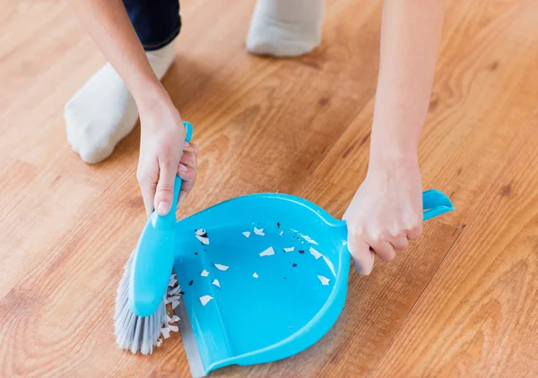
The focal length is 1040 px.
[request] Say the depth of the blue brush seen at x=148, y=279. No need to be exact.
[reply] Depth: 976 mm.
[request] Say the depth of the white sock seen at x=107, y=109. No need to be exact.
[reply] Depth: 1238 mm.
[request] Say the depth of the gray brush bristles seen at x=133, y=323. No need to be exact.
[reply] Depth: 1001 mm.
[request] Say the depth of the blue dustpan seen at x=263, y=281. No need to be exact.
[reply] Depth: 1049 mm.
